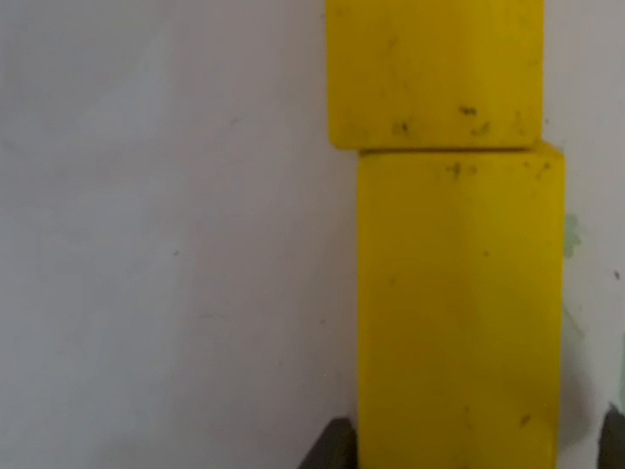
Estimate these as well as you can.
- Where along the depth axis is the spot at column 188, row 50, counting from the camera, in cm?
- 9.3 cm.
- Based on this photo, what's the distance between the spot at column 402, row 288 and the spot at column 456, row 124, in cm?
- 2.4 cm.
- From where this photo was taken, how far away is the spot at column 148, row 412, in cm?
- 11.0 cm.
- Distance of the spot at column 456, row 124 from the lens, in cm?
- 7.7 cm.
- closer one? the spot at column 425, row 186 / the spot at column 7, row 408
- The spot at column 425, row 186.
- Calculate the distance from the spot at column 568, row 121 to the spot at column 7, row 408. In cm, please.
- 9.9 cm.
- Can you estimate how far the spot at column 425, row 186 is from the spot at column 148, row 412, in cm?
- 5.9 cm.
- Say whether the spot at column 568, row 121 is located less than 4.9 cm from the camera that shot this. Return a boolean.
- False
